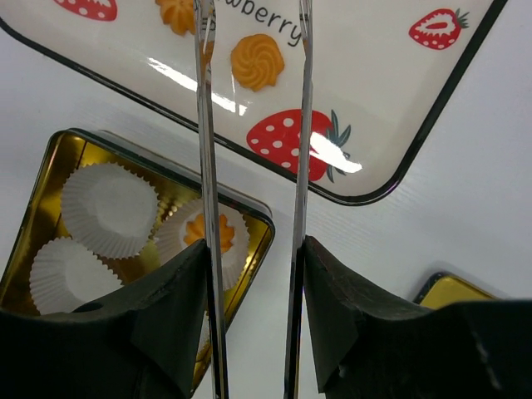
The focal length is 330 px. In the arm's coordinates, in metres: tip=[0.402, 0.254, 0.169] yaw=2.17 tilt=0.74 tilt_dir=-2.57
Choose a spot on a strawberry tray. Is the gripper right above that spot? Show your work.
Strawberry tray: pixel (392, 60)
Spot straight below the gripper: (257, 212)
Offset right in the image ≈ 0.109 m
Offset up in the image ≈ 0.115 m
Image right, in the arm's axes = (cos(yaw), sin(yaw)) = (cos(2.17), sin(2.17)) = (-0.564, 0.826)
Image up, in the arm's axes = (-sin(yaw), cos(yaw)) = (-0.826, -0.564)
Move = offset right * image right + offset up * image up = 0.109 * (-0.564, 0.826) + 0.115 * (-0.826, -0.564) = (-0.156, 0.025) m
Target = tip + move = (0.402, 0.254) + (-0.156, 0.025) = (0.246, 0.279) m
Length of the move = sqrt((-0.156)^2 + 0.025^2) = 0.158 m
Lined up (within 0.02 m)? 0.158 >= 0.02, so no
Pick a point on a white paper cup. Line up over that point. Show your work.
White paper cup: pixel (108, 204)
Spot straight below the gripper: (257, 212)
Offset right in the image ≈ -0.124 m
Offset up in the image ≈ 0.003 m
Image right, in the arm's axes = (cos(yaw), sin(yaw)) = (cos(2.17), sin(2.17)) = (-0.564, 0.826)
Image up, in the arm's axes = (-sin(yaw), cos(yaw)) = (-0.826, -0.564)
Move = offset right * image right + offset up * image up = -0.124 * (-0.564, 0.826) + 0.003 * (-0.826, -0.564) = (0.067, -0.104) m
Target = tip + move = (0.402, 0.254) + (0.067, -0.104) = (0.469, 0.150) m
Length of the move = sqrt(0.067^2 + (-0.104)^2) = 0.124 m
Already lined up (within 0.02 m)? 0.124 >= 0.02, so no
